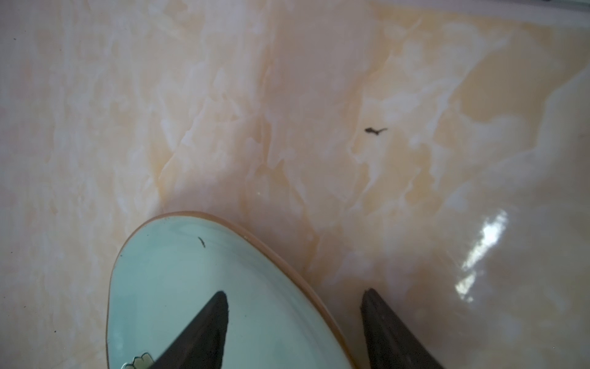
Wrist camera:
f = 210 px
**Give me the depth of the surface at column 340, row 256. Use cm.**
10.1 cm

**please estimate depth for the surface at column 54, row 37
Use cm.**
22.2 cm

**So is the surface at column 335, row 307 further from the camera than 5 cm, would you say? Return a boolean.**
True

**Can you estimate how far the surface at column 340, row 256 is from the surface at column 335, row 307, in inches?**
1.0 in

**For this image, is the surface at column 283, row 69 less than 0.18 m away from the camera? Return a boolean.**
True

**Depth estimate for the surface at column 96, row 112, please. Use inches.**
7.6 in

